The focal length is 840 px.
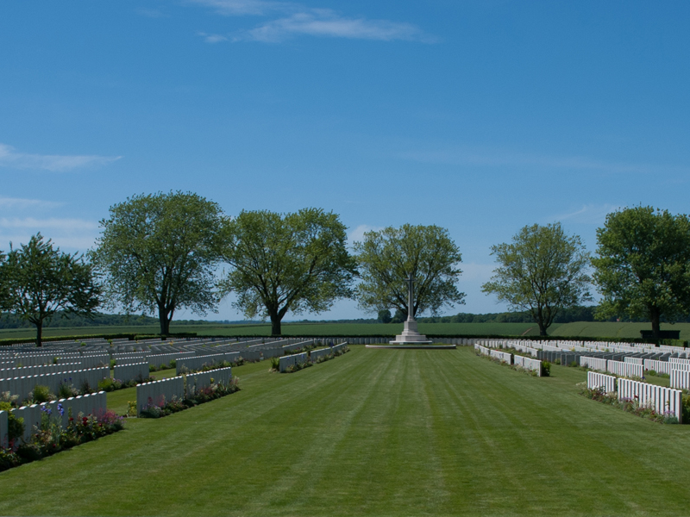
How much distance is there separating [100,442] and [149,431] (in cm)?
136

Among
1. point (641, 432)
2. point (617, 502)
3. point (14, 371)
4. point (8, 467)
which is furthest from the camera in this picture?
point (14, 371)

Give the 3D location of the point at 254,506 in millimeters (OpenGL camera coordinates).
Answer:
(-895, -2479, -8457)

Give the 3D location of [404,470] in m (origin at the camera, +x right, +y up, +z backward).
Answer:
(0.75, -2.65, -10.42)

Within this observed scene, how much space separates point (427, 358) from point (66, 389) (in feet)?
81.3

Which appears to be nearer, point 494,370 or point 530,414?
point 530,414

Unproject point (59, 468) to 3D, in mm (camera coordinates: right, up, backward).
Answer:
(-3570, -2641, -10804)

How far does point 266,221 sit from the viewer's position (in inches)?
2788

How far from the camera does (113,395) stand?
21546mm

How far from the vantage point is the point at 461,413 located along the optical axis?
17.1 meters

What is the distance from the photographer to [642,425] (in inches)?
588

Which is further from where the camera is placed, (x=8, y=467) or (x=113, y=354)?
(x=113, y=354)

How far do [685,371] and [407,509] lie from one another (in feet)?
55.5

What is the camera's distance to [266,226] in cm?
7068

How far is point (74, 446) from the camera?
41.5 feet

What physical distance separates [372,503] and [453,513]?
927 millimetres

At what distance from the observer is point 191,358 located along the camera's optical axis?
100ft

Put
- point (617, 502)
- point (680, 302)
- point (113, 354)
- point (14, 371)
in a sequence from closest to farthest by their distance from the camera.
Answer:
point (617, 502)
point (14, 371)
point (113, 354)
point (680, 302)

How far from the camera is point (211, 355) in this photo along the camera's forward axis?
3353cm

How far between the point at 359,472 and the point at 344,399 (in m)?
10.0

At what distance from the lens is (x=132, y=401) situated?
18979 millimetres

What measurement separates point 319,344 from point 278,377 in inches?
1213

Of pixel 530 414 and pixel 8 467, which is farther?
pixel 530 414
